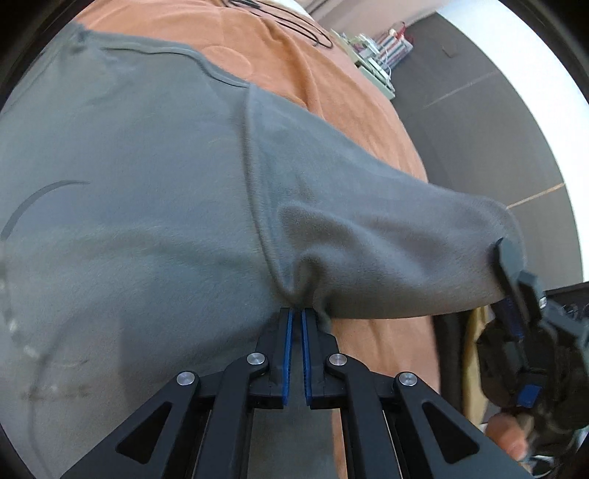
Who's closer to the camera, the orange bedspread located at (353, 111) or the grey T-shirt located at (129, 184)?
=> the grey T-shirt
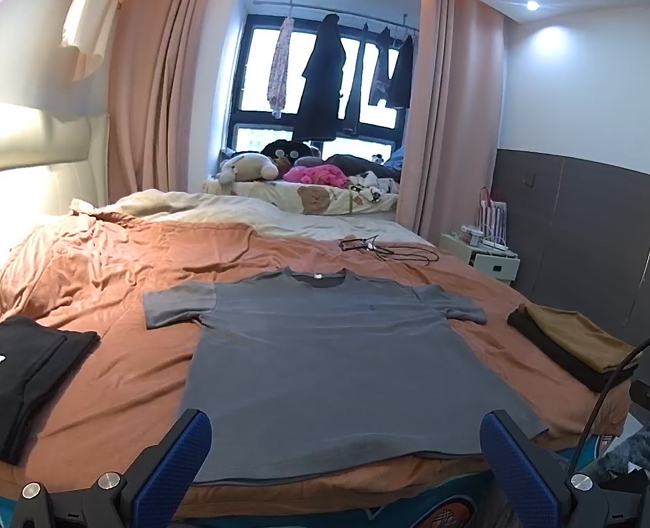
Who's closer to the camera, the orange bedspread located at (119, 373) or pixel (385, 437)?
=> pixel (385, 437)
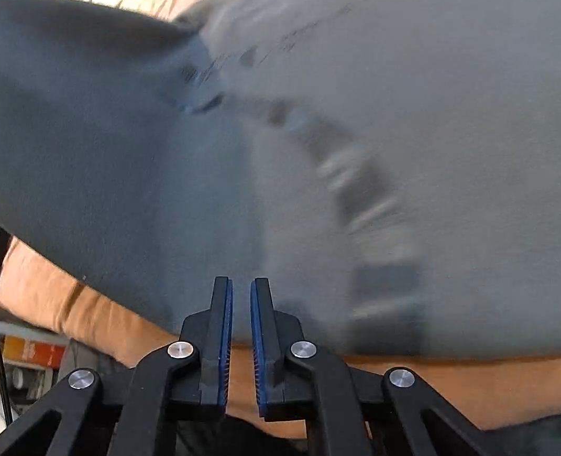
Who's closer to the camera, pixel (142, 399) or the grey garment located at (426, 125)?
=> pixel (142, 399)
